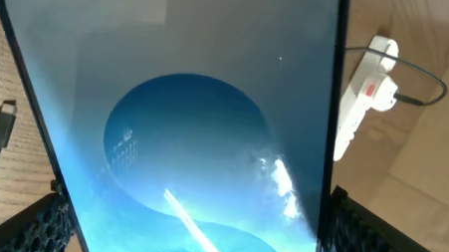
how far till the fingertips are even with the white adapter
35.3 cm
what's the side-to-side gap from the fingers to the white adapter
25.0 cm right
